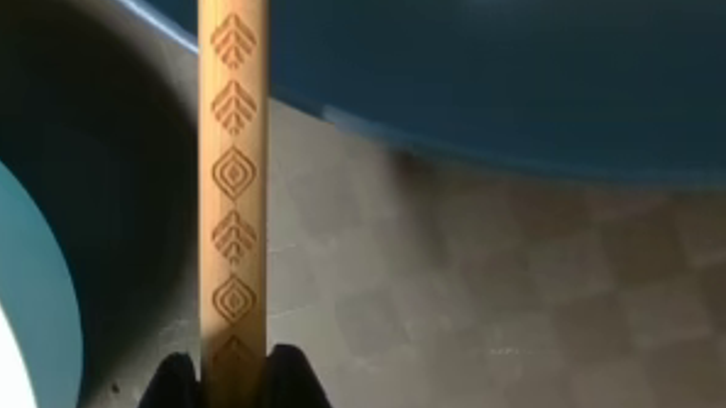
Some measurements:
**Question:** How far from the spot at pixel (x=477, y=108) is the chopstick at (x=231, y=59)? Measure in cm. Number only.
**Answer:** 3.7

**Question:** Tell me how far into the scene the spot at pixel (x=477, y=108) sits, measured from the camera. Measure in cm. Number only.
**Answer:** 10.4

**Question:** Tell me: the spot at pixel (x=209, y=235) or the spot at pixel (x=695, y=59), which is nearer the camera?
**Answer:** spot at pixel (x=209, y=235)

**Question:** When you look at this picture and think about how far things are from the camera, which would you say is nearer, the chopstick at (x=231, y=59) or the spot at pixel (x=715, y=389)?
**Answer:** chopstick at (x=231, y=59)

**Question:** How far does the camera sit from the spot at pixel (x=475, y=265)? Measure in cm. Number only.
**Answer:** 15.4

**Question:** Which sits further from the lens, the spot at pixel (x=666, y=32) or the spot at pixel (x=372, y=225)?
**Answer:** spot at pixel (x=372, y=225)

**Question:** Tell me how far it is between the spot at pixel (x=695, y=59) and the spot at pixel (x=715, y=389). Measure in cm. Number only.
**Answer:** 6.7

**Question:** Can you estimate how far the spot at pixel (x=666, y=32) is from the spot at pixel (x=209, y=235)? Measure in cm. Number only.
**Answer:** 7.9

